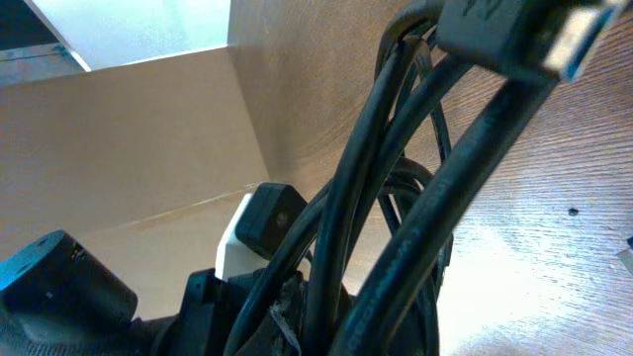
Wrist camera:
Determine the lateral and vertical displacement of the end effector required to align it with the plug at x=530, y=39 in the gripper's frame. Use centimetres. Number only. Positive means left and down. -> [-3.6, -7.0]
